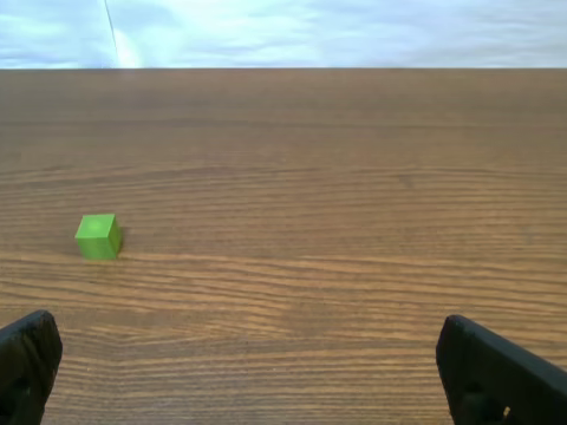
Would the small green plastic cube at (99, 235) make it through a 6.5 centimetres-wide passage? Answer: Yes.
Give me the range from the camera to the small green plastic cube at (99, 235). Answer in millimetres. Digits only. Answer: 309
